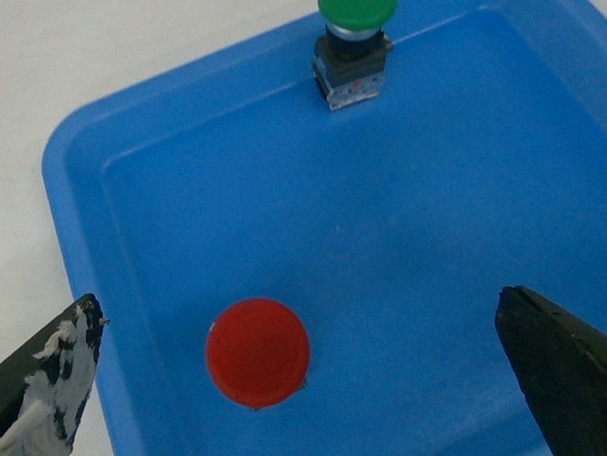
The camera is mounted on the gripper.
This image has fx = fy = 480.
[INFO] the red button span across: 0.038 metres
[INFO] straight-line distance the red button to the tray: 0.150 metres
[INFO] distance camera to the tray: 0.269 metres
